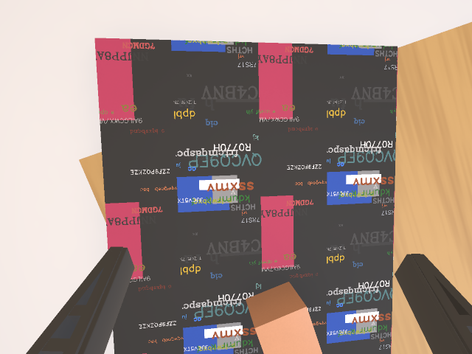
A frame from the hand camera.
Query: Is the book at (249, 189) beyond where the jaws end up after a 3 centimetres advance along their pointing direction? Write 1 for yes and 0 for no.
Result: 1
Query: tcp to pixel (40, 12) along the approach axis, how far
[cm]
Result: 8.9 centimetres
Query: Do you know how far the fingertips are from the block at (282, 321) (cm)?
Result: 4.0 centimetres
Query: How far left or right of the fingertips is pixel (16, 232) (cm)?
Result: 12.0 centimetres left
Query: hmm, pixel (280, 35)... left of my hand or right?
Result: right
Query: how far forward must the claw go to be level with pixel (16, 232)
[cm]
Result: 2.9 centimetres
